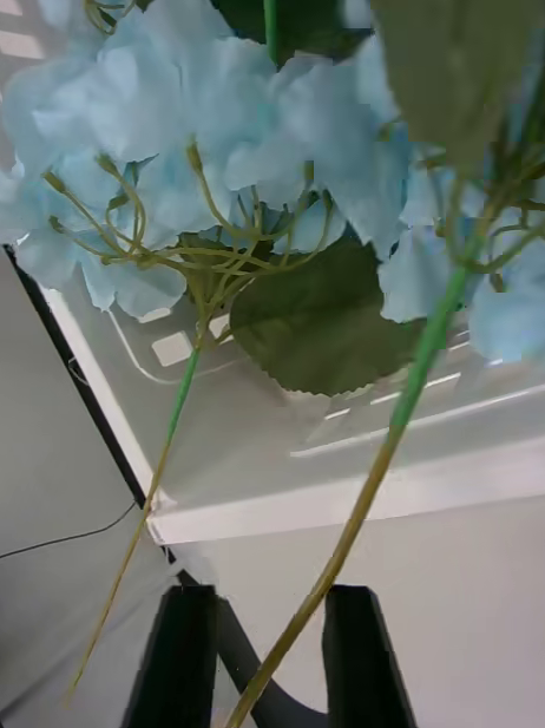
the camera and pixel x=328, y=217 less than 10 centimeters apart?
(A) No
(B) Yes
A
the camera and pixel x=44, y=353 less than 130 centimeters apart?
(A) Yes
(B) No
B
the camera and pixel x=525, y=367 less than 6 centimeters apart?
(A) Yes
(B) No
B
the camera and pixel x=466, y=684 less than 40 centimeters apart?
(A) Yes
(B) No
A
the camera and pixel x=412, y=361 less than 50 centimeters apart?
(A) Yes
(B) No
A
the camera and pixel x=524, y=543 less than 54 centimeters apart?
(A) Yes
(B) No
A
